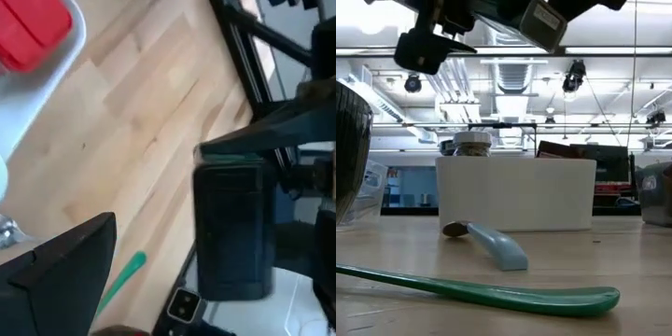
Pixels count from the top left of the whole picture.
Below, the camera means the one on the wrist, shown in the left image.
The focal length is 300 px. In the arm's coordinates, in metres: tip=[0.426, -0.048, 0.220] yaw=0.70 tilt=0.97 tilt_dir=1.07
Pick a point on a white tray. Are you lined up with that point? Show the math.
White tray: at (79, 27)
Going straight down, the gripper lands at: (201, 221)
Offset right in the image ~ 0.047 m (measured parallel to the ground, though from here the point appears left of the landing spot)
Offset up in the image ~ 0.124 m
Image right, in the arm's axes = (cos(yaw), sin(yaw)) = (cos(0.70), sin(0.70)) = (0.765, 0.644)
Image up, in the arm's axes = (-sin(yaw), cos(yaw)) = (-0.644, 0.765)
Move = offset right * image right + offset up * image up = 0.047 * (0.765, 0.644) + 0.124 * (-0.644, 0.765) = (-0.044, 0.125) m
New position = tip + move = (0.426, -0.048) + (-0.044, 0.125) = (0.382, 0.077) m
Distance to move = sqrt((-0.044)**2 + 0.125**2) = 0.133 m
Lined up (within 0.02 m)? 0.133 >= 0.02, so no
